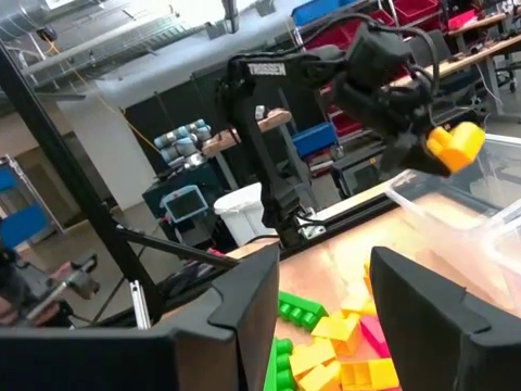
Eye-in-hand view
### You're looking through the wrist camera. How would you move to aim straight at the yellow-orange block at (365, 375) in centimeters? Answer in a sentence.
For a straight-on approach to the yellow-orange block at (365, 375), shift the end effector 7.5 centimetres to the right and 30.1 centimetres down.

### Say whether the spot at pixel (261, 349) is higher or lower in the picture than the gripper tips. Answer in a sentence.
The spot at pixel (261, 349) is lower in the picture.

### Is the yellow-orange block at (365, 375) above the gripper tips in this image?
No.

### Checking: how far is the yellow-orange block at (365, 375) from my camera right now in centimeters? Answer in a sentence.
The yellow-orange block at (365, 375) lies at roughly 43.0 centimetres from the camera.

